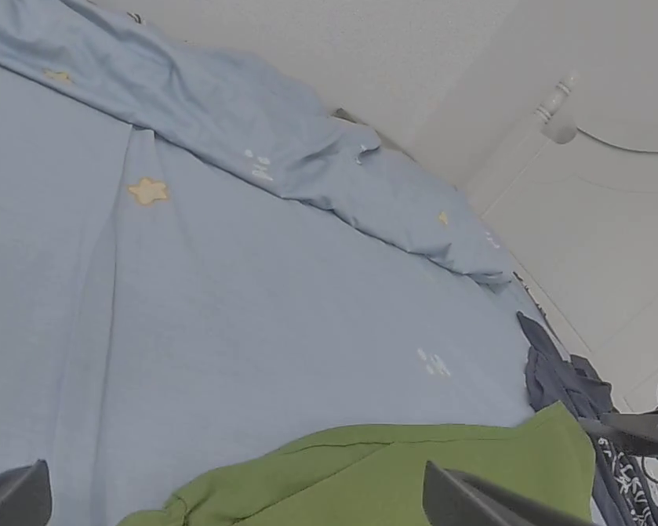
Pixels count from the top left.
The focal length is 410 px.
Of the spot at pixel (x=559, y=73) and the spot at pixel (x=440, y=262), the shallower in depth is the spot at pixel (x=440, y=262).
Of the spot at pixel (x=376, y=176) and the spot at pixel (x=354, y=524), the shallower in depth is the spot at pixel (x=354, y=524).
Of the spot at pixel (x=261, y=446) and the spot at pixel (x=364, y=228), the shallower in depth is the spot at pixel (x=261, y=446).
The picture puts the spot at pixel (x=109, y=315) at a depth of 184 millimeters.
The vector from the spot at pixel (x=354, y=524) to the spot at pixel (x=261, y=446) has a length of 58 millimeters.
The vector from the spot at pixel (x=376, y=176) to the spot at pixel (x=364, y=228) has a length of 100 millimeters.
distance from the spot at pixel (x=109, y=315) to the spot at pixel (x=440, y=262) is roughly 588 millimeters
